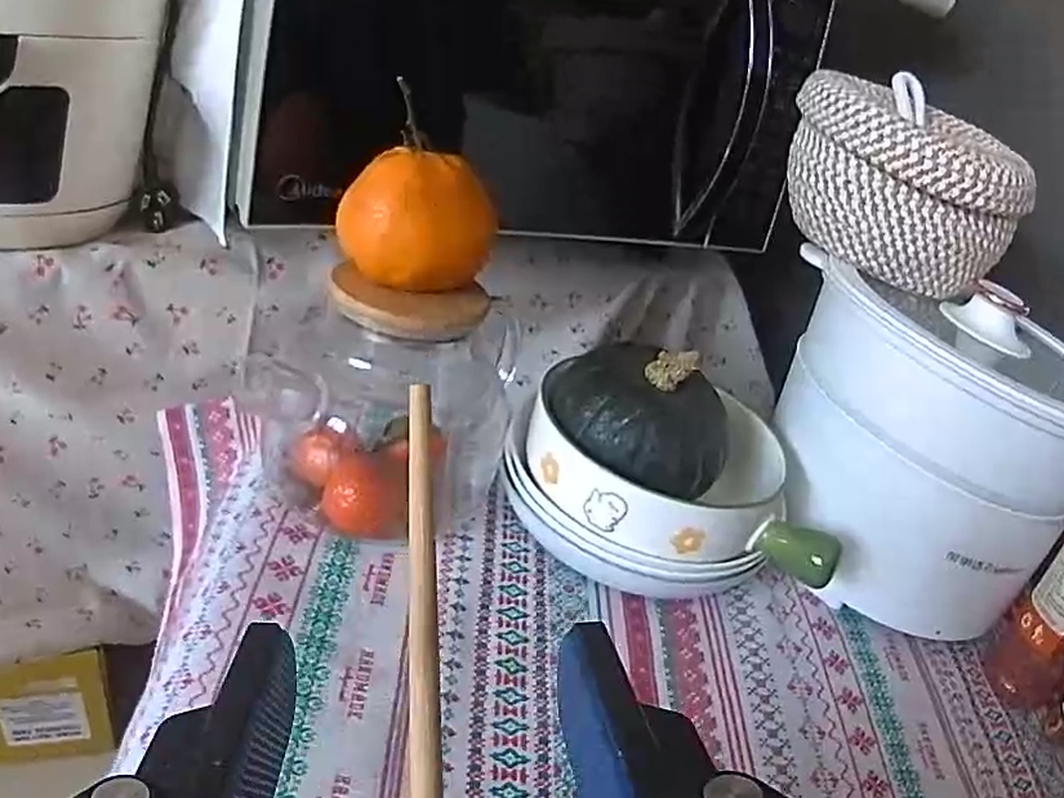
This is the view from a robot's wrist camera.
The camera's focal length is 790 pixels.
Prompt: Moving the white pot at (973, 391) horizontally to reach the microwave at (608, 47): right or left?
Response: left

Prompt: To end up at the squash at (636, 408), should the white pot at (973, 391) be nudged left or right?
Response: left

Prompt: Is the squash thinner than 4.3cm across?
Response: No

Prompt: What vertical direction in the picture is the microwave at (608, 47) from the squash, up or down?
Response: up

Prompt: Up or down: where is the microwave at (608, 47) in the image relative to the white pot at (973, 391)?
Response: up

